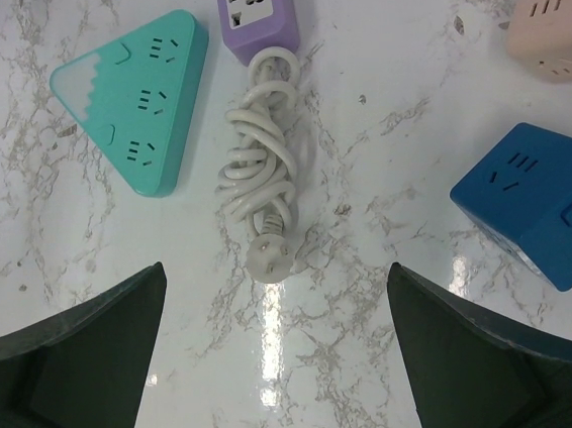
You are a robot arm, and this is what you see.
Operator: What's the camera depth reading for the teal triangular plastic socket block at column 135, row 98 in cm?
Robot: 31.4 centimeters
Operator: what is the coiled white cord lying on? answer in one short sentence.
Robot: it's lying on a white and grey marble-patterned surface.
Operator: Can you measure the white plug at column 267, row 257 to the teal triangular plastic socket block at column 135, row 98 in cm?
Robot: 16.8 centimeters
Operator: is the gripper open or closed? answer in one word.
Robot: open
Operator: Guess how far the white plug at column 267, row 257 is from the lens. [cm]
Robot: 27.2 centimeters
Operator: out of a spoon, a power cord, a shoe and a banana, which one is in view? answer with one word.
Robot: cord
